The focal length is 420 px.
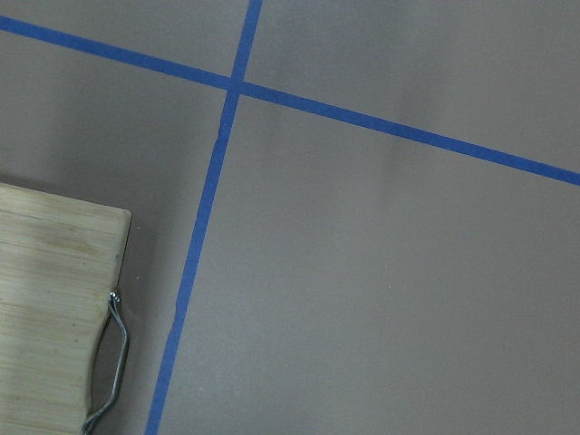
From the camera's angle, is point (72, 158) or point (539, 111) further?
point (539, 111)

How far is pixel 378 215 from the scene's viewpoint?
0.35 meters

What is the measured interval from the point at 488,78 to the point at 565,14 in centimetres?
8.9

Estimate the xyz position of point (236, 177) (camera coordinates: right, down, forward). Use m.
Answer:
(-0.043, -0.031, 0.336)

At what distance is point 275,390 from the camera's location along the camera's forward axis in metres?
0.35

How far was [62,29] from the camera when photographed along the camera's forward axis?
31.7cm

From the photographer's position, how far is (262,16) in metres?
0.33

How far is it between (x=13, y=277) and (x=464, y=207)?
35.9cm

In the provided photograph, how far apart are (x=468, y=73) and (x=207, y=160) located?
228 millimetres

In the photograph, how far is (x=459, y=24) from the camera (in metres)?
0.35

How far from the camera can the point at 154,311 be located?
0.33m

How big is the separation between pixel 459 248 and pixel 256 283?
17.4 cm

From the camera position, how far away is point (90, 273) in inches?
12.30

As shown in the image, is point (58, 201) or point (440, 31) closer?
point (58, 201)

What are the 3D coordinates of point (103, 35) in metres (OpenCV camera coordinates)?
(-0.143, -0.138, 0.320)

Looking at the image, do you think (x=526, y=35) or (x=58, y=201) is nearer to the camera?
(x=58, y=201)

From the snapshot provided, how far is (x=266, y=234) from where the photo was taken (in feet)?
1.12

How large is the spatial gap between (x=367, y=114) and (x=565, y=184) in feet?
0.61

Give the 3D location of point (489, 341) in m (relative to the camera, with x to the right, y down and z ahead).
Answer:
(0.172, 0.109, 0.363)

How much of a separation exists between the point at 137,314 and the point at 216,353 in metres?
0.07

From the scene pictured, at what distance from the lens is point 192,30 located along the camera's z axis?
1.071 ft
